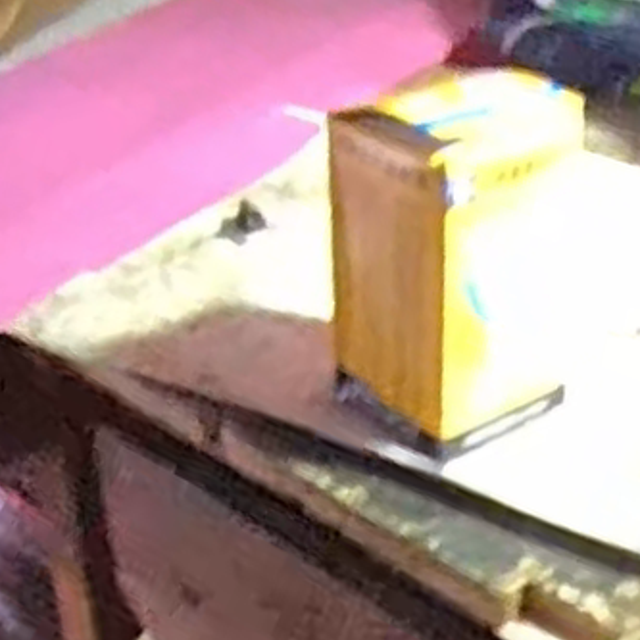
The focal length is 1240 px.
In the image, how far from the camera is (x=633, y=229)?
597 mm

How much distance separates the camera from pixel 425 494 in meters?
0.452

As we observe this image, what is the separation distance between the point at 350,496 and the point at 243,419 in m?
0.064

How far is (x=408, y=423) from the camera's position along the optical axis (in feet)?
1.531

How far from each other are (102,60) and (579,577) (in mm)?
451

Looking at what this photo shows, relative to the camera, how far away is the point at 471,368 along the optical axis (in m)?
0.447

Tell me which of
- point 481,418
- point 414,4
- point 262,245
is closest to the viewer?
point 481,418

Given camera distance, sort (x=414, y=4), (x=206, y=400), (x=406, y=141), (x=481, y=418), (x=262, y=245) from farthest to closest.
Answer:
1. (x=414, y=4)
2. (x=262, y=245)
3. (x=206, y=400)
4. (x=481, y=418)
5. (x=406, y=141)

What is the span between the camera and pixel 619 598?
407mm

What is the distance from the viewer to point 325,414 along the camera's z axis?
0.494 metres

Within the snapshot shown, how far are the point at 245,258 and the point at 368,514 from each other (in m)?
0.190

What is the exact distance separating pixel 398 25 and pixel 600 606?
1.675ft

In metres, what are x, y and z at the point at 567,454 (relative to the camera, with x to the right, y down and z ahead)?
(0.089, 0.048, 0.458)

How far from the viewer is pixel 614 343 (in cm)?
51.8

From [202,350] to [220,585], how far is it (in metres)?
0.139

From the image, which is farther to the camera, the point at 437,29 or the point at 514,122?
the point at 437,29

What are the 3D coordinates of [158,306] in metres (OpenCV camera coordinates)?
(-0.075, -0.006, 0.573)

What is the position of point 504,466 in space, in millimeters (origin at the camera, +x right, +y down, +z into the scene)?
(66, 52, 454)

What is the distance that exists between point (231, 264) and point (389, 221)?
17.9 centimetres

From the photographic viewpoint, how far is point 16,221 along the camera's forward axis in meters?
0.726

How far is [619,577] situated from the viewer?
414 millimetres

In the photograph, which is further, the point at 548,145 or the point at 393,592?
the point at 393,592

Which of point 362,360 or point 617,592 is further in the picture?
point 362,360
